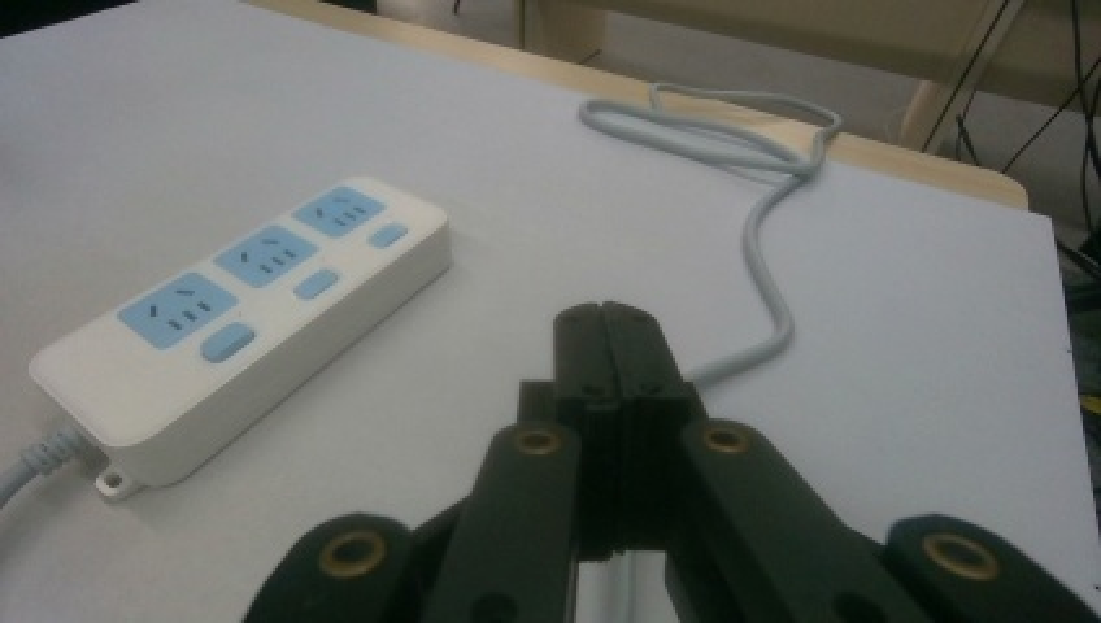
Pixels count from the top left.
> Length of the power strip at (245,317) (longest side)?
6.3 inches
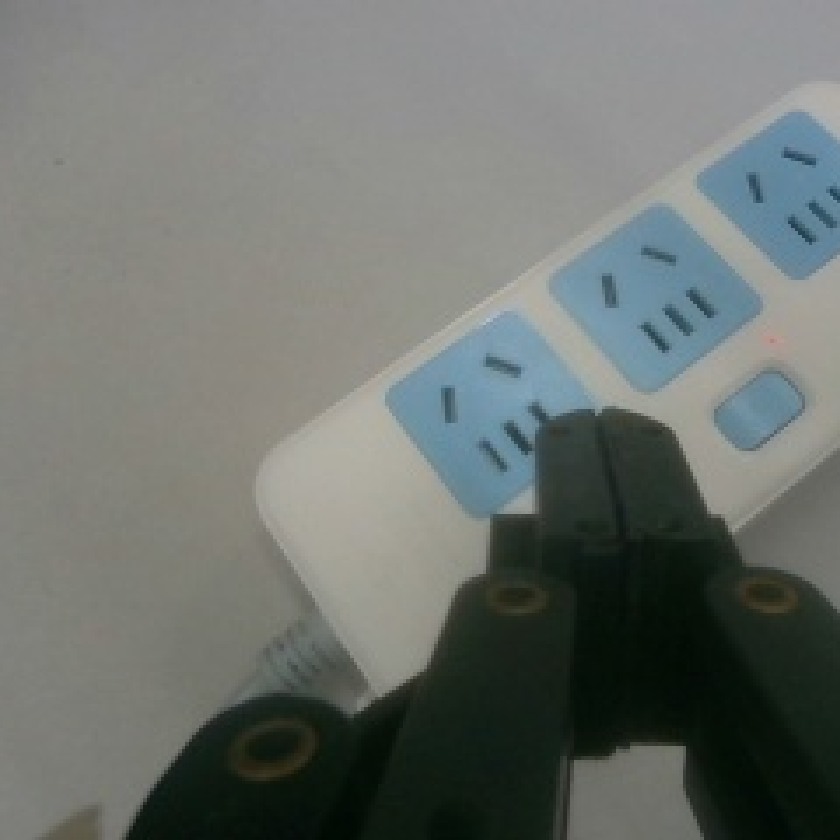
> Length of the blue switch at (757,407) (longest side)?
0.7 inches
